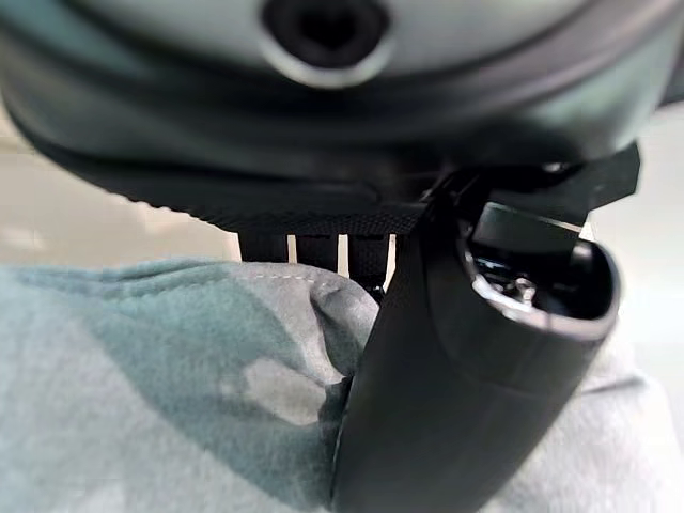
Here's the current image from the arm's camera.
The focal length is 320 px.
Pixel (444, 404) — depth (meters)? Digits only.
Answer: 0.066
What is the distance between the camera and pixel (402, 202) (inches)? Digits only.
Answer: 2.8
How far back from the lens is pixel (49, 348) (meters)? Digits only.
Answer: 0.101
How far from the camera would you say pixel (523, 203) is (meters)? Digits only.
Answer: 0.061
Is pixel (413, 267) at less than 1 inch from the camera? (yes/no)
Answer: No
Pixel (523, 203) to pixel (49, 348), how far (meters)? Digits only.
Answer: 0.139
